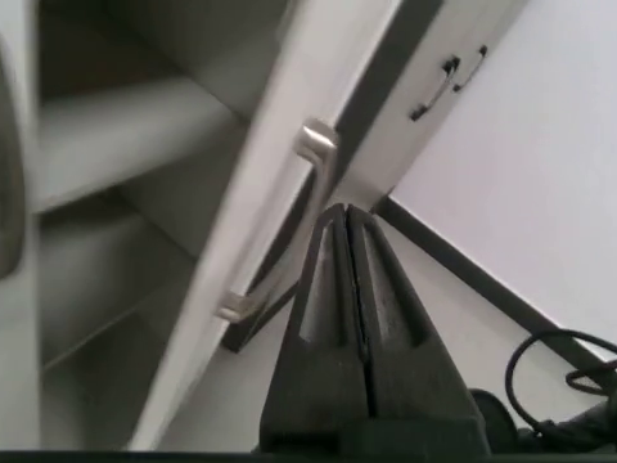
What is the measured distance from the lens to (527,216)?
1.069 m

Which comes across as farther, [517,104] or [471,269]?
[471,269]

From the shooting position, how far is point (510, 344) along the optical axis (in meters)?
1.134

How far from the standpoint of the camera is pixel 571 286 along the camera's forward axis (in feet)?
3.562

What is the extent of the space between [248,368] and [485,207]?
2.423 feet

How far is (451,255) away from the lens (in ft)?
3.985

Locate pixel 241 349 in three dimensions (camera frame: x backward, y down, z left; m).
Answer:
(-0.840, 0.237, 0.137)

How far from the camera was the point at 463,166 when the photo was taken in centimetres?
109.8

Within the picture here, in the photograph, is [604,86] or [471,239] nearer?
[604,86]

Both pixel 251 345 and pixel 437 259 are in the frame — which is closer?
pixel 251 345

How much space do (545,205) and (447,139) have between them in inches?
11.55

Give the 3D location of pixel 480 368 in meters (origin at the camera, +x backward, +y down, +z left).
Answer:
(-1.045, 0.346, -0.433)

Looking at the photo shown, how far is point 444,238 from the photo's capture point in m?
1.208

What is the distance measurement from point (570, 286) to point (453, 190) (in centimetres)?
39.4

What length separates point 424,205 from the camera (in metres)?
1.195

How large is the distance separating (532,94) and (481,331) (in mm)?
615

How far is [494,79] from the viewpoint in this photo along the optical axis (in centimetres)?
97.6

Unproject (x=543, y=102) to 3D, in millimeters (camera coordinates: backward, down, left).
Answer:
(-949, -296, -536)

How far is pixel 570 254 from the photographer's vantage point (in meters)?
1.057

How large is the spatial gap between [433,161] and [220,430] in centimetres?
83.5

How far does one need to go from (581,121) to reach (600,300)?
46.9cm
